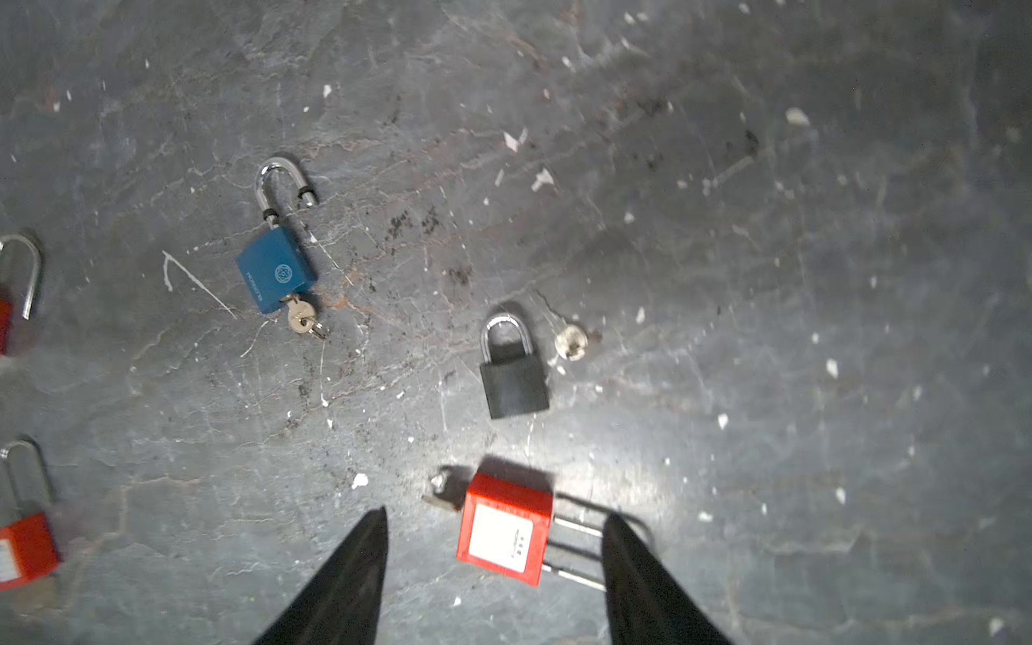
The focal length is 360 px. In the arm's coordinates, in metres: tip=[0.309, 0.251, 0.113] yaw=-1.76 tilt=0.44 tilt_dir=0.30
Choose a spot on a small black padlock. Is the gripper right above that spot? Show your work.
Small black padlock: at (514, 377)
Where the gripper would land: (530, 410)
Error right in the picture ~ -0.008 m
Error up in the picture ~ 0.016 m
Picture right, in the arm's axes = (cos(yaw), sin(yaw)) = (cos(-1.76), sin(-1.76)) = (-0.188, -0.982)
Picture up, in the arm's axes = (-sin(yaw), cos(yaw)) = (0.982, -0.188)
Move = error right * picture right + error up * picture up = -0.008 * (-0.188, -0.982) + 0.016 * (0.982, -0.188) = (0.017, 0.005) m
Goal = tip + move = (0.309, 0.251) + (0.017, 0.005) = (0.326, 0.256) m
Length of the move = sqrt(0.017**2 + 0.005**2) = 0.018 m
Lined up (within 0.02 m)? 0.018 < 0.02, so yes
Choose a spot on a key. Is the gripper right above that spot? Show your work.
Key: at (299, 310)
Where the gripper would land: (530, 410)
Error right in the picture ~ -0.137 m
Error up in the picture ~ 0.047 m
Picture right, in the arm's axes = (cos(yaw), sin(yaw)) = (cos(-1.76), sin(-1.76)) = (-0.188, -0.982)
Picture up, in the arm's axes = (-sin(yaw), cos(yaw)) = (0.982, -0.188)
Move = error right * picture right + error up * picture up = -0.137 * (-0.188, -0.982) + 0.047 * (0.982, -0.188) = (0.072, 0.126) m
Goal = tip + move = (0.309, 0.251) + (0.072, 0.126) = (0.381, 0.377) m
Length of the move = sqrt(0.072**2 + 0.126**2) = 0.145 m
Lined up (within 0.02 m)? 0.145 >= 0.02, so no
